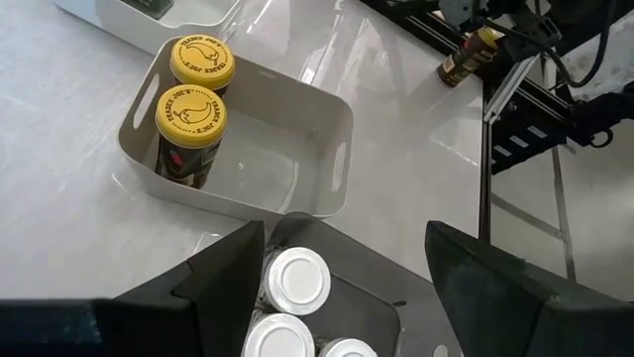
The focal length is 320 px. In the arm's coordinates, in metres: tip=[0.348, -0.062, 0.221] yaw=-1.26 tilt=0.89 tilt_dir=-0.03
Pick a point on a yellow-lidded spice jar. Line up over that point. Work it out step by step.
Yellow-lidded spice jar: at (190, 108)
Going straight down, the gripper lands at: (266, 288)
Offset right in the picture ≈ -0.067 m
Offset up in the picture ≈ 0.122 m
Picture right, in the arm's axes = (cos(yaw), sin(yaw)) = (cos(-1.26), sin(-1.26)) = (0.306, -0.952)
Picture up, in the arm's axes = (-sin(yaw), cos(yaw)) = (0.952, 0.306)
Move = offset right * picture right + offset up * picture up = -0.067 * (0.306, -0.952) + 0.122 * (0.952, 0.306) = (0.096, 0.101) m
New position = tip + move = (0.348, -0.062) + (0.096, 0.101) = (0.444, 0.039) m
Distance to move = sqrt(0.096^2 + 0.101^2) = 0.139 m
Already lined up (within 0.02 m)? 0.139 >= 0.02, so no
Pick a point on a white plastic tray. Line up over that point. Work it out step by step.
White plastic tray: at (278, 174)
Going straight down, the gripper lands at: (266, 288)
Offset right in the picture ≈ 0.030 m
Offset up in the picture ≈ 0.143 m
Picture right, in the arm's axes = (cos(yaw), sin(yaw)) = (cos(-1.26), sin(-1.26)) = (0.306, -0.952)
Picture up, in the arm's axes = (-sin(yaw), cos(yaw)) = (0.952, 0.306)
Move = offset right * picture right + offset up * picture up = 0.030 * (0.306, -0.952) + 0.143 * (0.952, 0.306) = (0.145, 0.015) m
New position = tip + move = (0.348, -0.062) + (0.145, 0.015) = (0.493, -0.047) m
Distance to move = sqrt(0.145^2 + 0.015^2) = 0.146 m
Already lined up (within 0.02 m)? 0.146 >= 0.02, so no
